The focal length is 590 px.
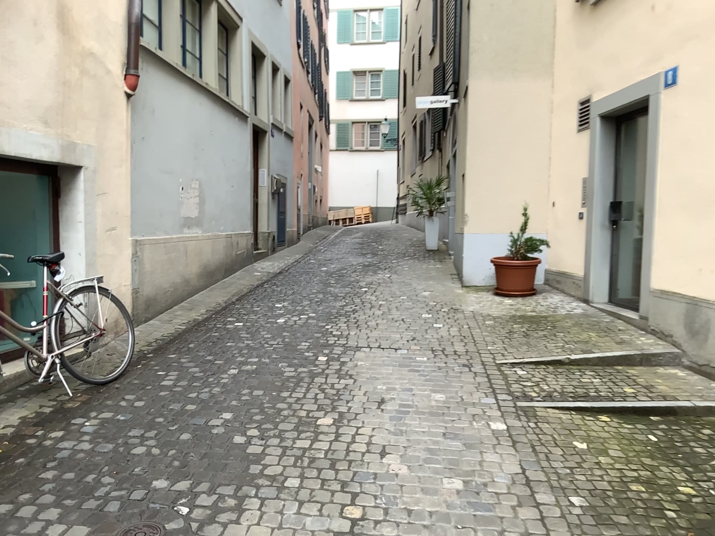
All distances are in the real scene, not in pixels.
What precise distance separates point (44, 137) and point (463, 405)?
338 cm

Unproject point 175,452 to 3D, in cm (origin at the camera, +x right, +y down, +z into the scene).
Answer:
(-92, 96, 310)

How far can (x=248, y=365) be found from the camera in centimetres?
457

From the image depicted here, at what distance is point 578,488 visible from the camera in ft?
9.22

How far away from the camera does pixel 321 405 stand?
375cm

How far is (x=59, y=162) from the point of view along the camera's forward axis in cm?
429

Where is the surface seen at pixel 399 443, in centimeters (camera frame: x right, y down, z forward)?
(26, 95, 321)

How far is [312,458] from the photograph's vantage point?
9.98 feet

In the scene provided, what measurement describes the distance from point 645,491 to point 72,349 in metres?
3.49

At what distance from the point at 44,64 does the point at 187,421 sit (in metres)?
2.65

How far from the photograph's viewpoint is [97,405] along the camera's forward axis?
3734mm

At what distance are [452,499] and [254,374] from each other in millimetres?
2064

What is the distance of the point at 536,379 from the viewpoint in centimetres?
428

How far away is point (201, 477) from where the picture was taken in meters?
2.85

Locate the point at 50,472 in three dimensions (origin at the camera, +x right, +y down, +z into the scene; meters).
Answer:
(-1.45, 0.98, 2.86)

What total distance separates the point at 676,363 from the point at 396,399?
2.46 metres

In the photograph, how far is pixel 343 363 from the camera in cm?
462
